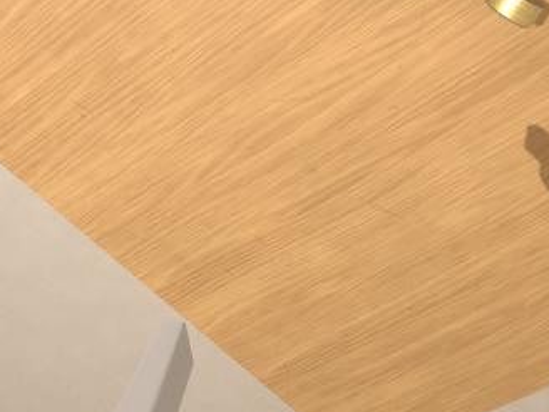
Operator: Estimate depth: pixel x=15, y=161. [inches] Roughly is fine. Answer in JSON.
Robot: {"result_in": 18}
Operator: Next: pixel x=297, y=216 or pixel x=422, y=69, which is closer to the camera? Answer in JSON.
Robot: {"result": "pixel x=422, y=69"}
Operator: Please report the distance between the lens and pixel x=395, y=180. [inches] Roughly is fine. Answer in JSON.
Robot: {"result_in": 16}
Operator: How far are pixel x=15, y=161 and pixel x=422, y=69 from each other (inches)? Roughly is fine. Answer in JSON.
Robot: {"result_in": 11}
Operator: How far away does pixel x=511, y=215 sit from the point where this was shot (inches)? Roughly is fine. Answer in JSON.
Robot: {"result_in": 16}
Operator: Could you estimate how far pixel x=444, y=163 is from the camera (inches)? Roughly is fine. Answer in JSON.
Robot: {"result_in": 16}
Operator: What's the range from the camera to pixel x=265, y=175 (inches)? Roughly is fine. Answer in JSON.
Robot: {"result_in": 17}
